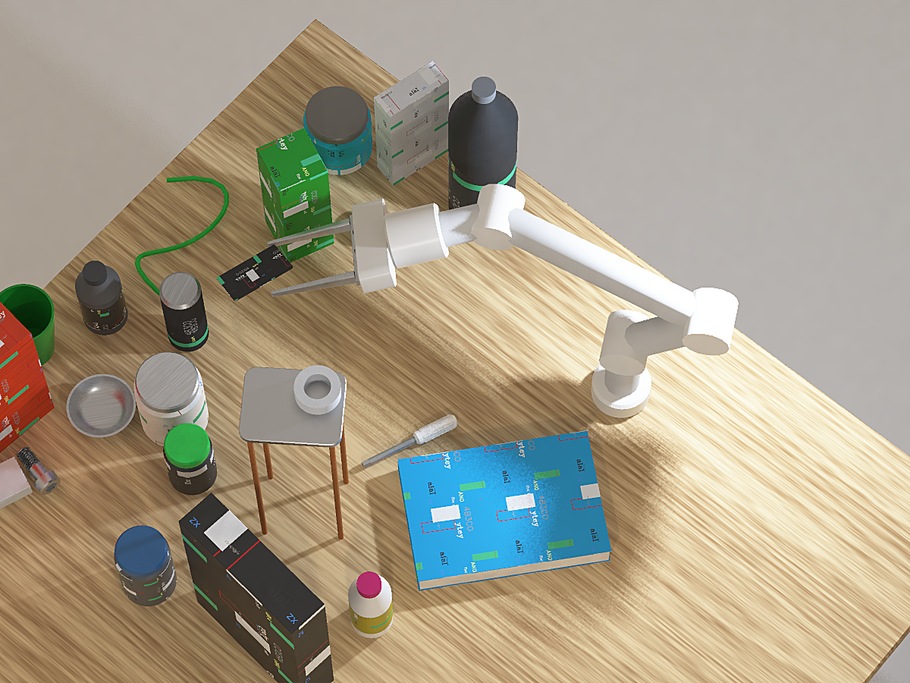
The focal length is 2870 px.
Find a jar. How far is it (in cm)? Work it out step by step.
Position in the image: (145, 565)
Edge pixels: (118, 572), (171, 559)
Apparent span = √((171 − 118)² + (572 − 559)²) = 55 px
True span ≈ 6.7 cm
Depth = focal length × true span ÷ apparent span = 2870 × 6.7 ÷ 55 = 349.6 cm
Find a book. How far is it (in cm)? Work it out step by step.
Position in the image: (503, 510)
Edge pixels: (408, 525), (600, 495)
Apparent span = √((600 − 408)² + (525 − 495)²) = 194 px
True span ≈ 24.3 cm
Depth = focal length × true span ÷ apparent span = 2870 × 24.3 ÷ 194 = 359.5 cm
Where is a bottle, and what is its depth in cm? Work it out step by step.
Position in the image: (370, 605)
Edge pixels: (348, 606), (391, 603)
Apparent span = √((391 − 348)² + (606 − 603)²) = 43 px
True span ≈ 5.1 cm
Depth = focal length × true span ÷ apparent span = 2870 × 5.1 ÷ 43 = 340.4 cm
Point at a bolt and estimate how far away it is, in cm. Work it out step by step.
Position in the image: (39, 471)
Edge pixels: (21, 449), (53, 490)
Apparent span = √((53 − 21)² + (490 − 449)²) = 52 px
True span ≈ 6.6 cm
Depth = focal length × true span ÷ apparent span = 2870 × 6.6 ÷ 52 = 364.3 cm
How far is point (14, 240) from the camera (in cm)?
471.7
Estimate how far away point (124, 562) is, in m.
3.475
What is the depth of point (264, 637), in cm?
340.1
